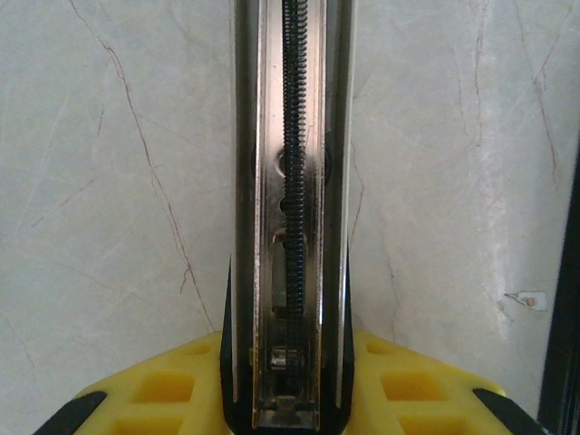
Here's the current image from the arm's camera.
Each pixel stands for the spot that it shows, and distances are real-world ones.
(1) Distance, pixel [320, 249] to pixel [439, 14]? Answer in a sentence.
Solution: It comes to 0.07 m.
(2) Tell me the distance between pixel [529, 23] and pixel [39, 392]. Tell me briefly.
Solution: Around 0.17 m.
(3) How far does pixel [434, 275] lie from the point of view of this shot? Tell me briefly.
Solution: Estimated at 0.09 m.
(4) What's the straight distance from pixel [434, 275] over to pixel [538, 289]? Answer in a sentence.
Solution: That's roughly 0.03 m.
